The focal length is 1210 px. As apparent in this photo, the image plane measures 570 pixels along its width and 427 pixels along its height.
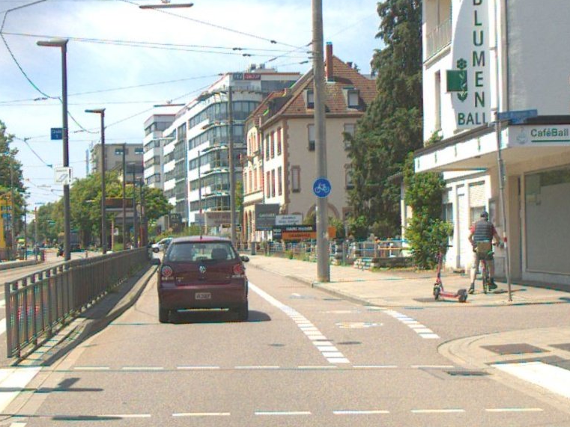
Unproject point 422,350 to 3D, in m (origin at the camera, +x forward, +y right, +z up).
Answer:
(16.53, 1.85, -1.77)

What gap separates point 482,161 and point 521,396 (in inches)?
791

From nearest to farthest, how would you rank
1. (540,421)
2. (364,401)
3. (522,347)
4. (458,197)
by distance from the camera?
(540,421)
(364,401)
(522,347)
(458,197)

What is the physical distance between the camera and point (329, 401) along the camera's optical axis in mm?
11345

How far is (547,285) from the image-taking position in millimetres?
29795

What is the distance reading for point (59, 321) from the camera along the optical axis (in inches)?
723

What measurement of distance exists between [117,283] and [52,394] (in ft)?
76.3

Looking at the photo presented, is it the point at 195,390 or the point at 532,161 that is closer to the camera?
the point at 195,390

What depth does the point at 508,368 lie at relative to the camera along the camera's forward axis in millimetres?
14276

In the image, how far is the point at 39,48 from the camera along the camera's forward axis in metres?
21.3

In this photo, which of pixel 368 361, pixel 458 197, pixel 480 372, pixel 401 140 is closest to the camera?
pixel 480 372

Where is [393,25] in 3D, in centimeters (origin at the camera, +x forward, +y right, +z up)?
(6656, 590, 979)

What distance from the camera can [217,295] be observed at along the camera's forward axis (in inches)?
809

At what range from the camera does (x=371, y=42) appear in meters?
65.9

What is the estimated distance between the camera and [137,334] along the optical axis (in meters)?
19.3

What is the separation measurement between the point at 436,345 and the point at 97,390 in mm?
6259

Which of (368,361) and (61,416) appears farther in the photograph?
(368,361)

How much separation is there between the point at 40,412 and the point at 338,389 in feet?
10.5

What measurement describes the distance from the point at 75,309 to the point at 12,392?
8.60 meters

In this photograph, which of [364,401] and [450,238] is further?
[450,238]

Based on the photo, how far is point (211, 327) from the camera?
2047cm

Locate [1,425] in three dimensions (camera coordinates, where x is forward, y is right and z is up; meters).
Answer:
(10.06, -2.39, -1.70)

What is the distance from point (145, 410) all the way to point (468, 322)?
10214mm
